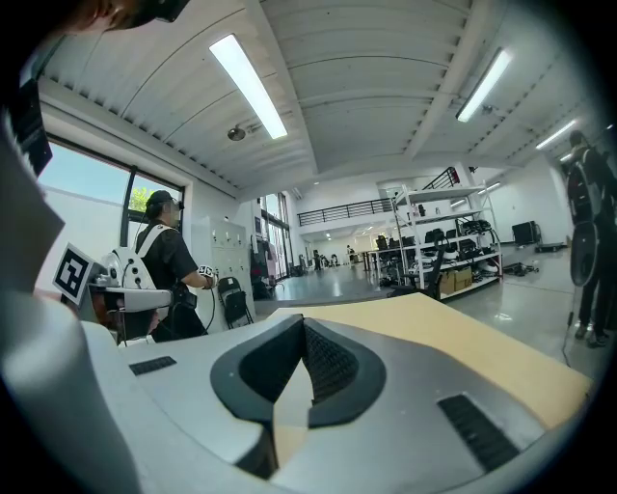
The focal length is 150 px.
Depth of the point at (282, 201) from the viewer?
476.8 cm
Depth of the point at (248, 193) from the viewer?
298.1 cm
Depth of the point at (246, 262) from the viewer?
245.4 cm
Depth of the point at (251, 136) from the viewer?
165.9 cm
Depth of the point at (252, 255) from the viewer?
313.5 cm
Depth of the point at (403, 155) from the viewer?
231.7 cm
